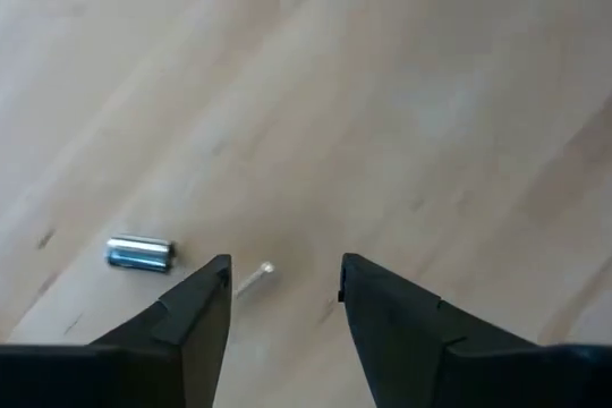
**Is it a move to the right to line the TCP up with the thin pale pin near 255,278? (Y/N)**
N

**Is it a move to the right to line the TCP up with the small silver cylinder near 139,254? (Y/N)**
N

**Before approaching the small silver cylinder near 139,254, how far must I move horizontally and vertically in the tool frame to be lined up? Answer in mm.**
left 65 and down 23

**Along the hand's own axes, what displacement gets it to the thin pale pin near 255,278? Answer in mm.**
left 12, down 33 and forward 51

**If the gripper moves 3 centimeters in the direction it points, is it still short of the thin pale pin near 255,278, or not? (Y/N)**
Y

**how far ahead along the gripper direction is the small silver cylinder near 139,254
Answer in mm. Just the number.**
56

